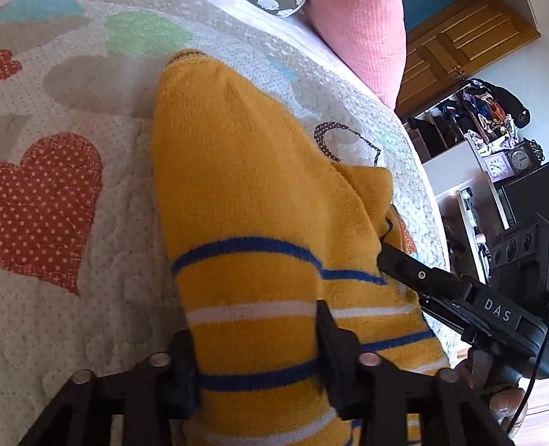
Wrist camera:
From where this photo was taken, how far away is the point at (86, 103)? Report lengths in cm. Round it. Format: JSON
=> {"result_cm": 14}
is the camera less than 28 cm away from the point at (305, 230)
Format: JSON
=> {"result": true}
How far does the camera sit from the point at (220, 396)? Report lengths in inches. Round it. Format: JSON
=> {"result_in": 3}
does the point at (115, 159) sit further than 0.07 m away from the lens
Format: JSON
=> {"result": true}
